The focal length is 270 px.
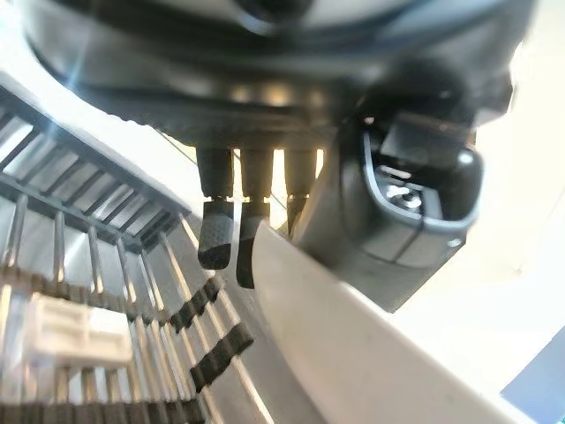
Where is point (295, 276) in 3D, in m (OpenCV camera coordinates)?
(0.000, 0.014, 0.070)

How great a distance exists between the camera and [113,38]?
0.153 feet

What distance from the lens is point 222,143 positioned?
8.0 cm

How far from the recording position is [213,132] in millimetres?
72

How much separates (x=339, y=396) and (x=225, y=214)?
3.69 inches

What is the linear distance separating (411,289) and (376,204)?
0.091ft

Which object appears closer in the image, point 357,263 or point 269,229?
point 357,263

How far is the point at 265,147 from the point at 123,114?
0.122 feet

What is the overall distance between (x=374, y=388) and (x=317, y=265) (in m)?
0.027

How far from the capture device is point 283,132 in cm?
7.1

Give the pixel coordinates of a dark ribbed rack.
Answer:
(106, 291)

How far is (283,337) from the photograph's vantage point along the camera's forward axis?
0.070 m

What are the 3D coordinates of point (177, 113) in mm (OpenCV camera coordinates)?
(-27, -25, 62)

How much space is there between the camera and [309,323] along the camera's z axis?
0.065 meters

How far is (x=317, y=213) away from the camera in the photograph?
0.063 metres

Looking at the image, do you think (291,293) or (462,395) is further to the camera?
(291,293)

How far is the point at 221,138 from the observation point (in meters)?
0.076
